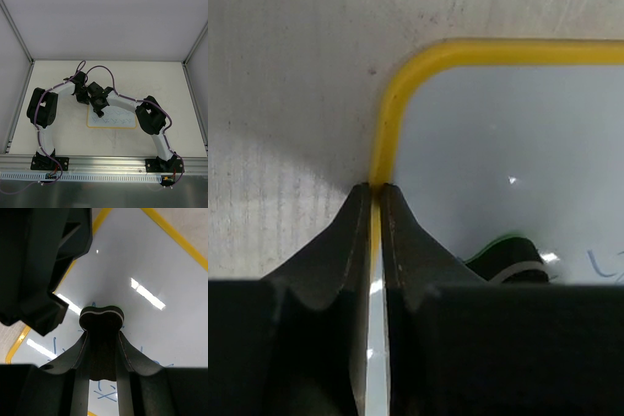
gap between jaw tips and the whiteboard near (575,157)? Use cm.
8.1 cm

